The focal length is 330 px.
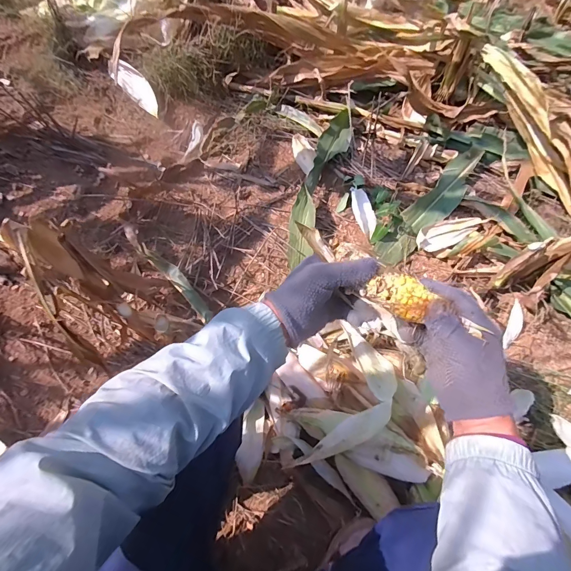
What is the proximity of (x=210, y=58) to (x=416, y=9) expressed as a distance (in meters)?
0.676

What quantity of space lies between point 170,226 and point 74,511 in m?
0.796

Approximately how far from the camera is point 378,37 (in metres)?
1.252

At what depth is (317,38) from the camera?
109.2cm

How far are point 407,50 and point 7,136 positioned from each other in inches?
54.13

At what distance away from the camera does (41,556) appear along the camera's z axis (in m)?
0.173

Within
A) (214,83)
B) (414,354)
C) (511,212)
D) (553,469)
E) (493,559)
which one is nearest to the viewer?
(493,559)

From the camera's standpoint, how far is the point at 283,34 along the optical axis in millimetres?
1097

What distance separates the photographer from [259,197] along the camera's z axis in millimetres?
1001

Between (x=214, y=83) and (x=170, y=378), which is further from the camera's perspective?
(x=214, y=83)

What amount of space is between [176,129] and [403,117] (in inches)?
31.96

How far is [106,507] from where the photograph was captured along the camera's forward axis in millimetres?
213

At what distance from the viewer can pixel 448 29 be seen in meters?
1.051

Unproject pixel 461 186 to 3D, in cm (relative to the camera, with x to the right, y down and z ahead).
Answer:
(53.9, -30.2, 101.7)

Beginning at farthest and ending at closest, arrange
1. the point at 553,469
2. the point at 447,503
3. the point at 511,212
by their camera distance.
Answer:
the point at 511,212 > the point at 553,469 > the point at 447,503

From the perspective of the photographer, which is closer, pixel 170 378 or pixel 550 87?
pixel 170 378

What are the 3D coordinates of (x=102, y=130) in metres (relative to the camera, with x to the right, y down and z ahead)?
(-0.599, -0.506, 1.085)

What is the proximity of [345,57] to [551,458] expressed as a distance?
1.349 meters

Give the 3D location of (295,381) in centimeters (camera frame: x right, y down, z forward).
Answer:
(2.1, 20.8, 71.9)

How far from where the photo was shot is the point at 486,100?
120.6 centimetres

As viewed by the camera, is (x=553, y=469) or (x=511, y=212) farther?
(x=511, y=212)

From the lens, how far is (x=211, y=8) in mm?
930

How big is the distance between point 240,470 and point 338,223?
0.688 meters
